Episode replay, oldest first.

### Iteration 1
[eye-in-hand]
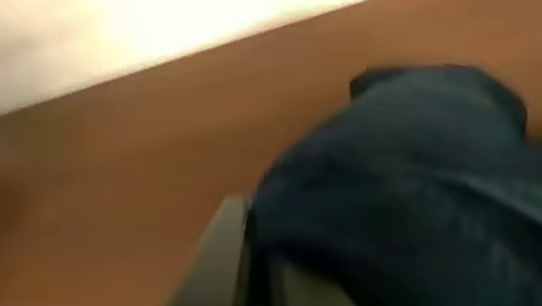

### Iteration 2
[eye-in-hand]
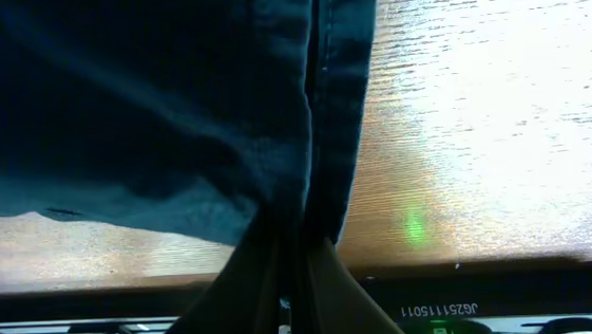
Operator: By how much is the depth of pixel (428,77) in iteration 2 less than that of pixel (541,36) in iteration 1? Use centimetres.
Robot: 42.1
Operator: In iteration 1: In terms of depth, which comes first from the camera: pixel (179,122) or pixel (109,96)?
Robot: pixel (179,122)
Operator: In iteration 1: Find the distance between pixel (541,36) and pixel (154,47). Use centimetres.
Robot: 52.5
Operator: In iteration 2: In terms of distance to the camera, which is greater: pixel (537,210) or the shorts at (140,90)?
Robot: pixel (537,210)
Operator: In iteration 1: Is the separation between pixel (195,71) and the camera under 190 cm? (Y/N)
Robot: Y
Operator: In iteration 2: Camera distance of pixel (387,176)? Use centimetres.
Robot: 15.6
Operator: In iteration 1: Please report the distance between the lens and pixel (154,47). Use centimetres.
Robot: 78.8
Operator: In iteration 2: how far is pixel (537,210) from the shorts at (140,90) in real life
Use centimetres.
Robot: 19.0
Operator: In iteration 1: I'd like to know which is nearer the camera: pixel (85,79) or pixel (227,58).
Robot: pixel (227,58)
